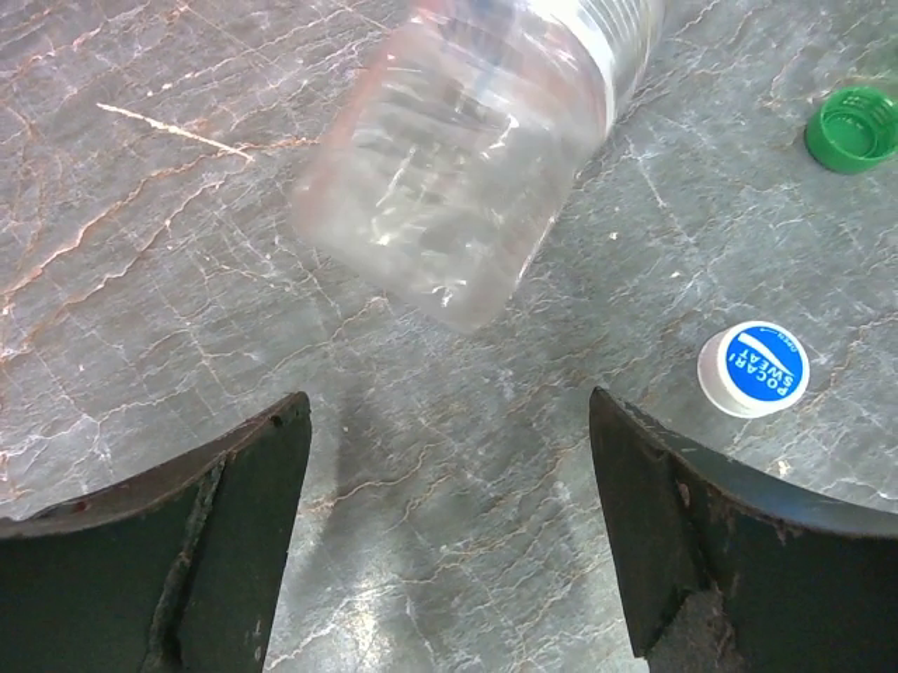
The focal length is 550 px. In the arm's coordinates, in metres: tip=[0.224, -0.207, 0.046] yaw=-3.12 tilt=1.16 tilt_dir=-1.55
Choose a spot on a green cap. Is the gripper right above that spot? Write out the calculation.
Green cap: at (852, 132)
Going straight down, the gripper lands at: (450, 428)
Gap right in the picture ≈ 0.153 m
Gap up in the picture ≈ 0.110 m
Picture right, in the arm's axes = (cos(yaw), sin(yaw)) = (cos(-3.12), sin(-3.12)) = (-1.000, -0.022)
Picture up, in the arm's axes = (-sin(yaw), cos(yaw)) = (0.022, -1.000)
Move = gap right · picture right + gap up · picture up = 0.153 · (-1.000, -0.022) + 0.110 · (0.022, -1.000) = (-0.151, -0.113) m
Goal = tip + move = (0.224, -0.207) + (-0.151, -0.113) = (0.073, -0.320) m
Distance to move = √((-0.151)² + (-0.113)²) = 0.189 m
Lined up (within 0.02 m)? 0.189 ≥ 0.02, so no
